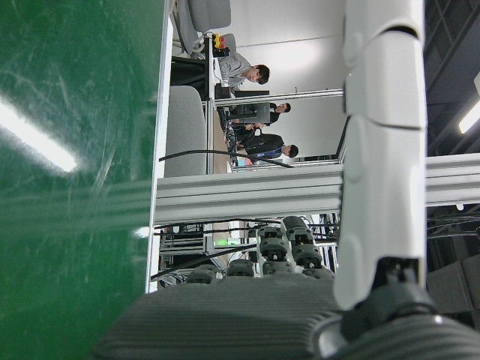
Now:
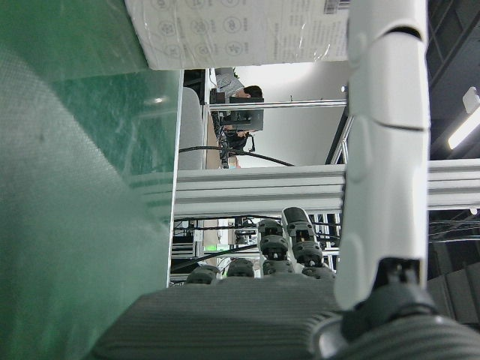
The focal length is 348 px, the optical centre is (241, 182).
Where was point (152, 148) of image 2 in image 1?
[123, 168]
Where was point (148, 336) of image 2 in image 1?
on the gripper
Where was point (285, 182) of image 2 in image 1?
[272, 185]
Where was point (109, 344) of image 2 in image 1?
on the gripper
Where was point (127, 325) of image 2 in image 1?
on the gripper
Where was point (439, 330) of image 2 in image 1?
on the gripper
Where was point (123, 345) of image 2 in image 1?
on the gripper
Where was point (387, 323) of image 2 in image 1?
on the gripper
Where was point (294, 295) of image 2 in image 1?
on the gripper
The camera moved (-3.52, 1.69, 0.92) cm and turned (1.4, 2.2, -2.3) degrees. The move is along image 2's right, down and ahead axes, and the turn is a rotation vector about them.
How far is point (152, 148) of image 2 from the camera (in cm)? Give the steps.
In image 1: (123, 168)
Lens distortion: small
Without the rotation = (123, 168) rotated by (-1.4, -2.2, 2.3) degrees = (109, 171)
Shift in x = 109 - 152 = -43 px
Pixels from centre = 109 - 241 = -132 px
Depth = (focal length * move right - pixels from centre * move ahead) / shift = (348 * (-3.52) - (-132) * 0.92) / (-43) = (-1224.96 - (-121.44)) / (-43) = -1103.52 / (-43) = 25.7 cm
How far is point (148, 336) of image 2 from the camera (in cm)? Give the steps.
In image 1: it moves with the camera, so can't triangulate
Depth by eye ~ 7.4 cm
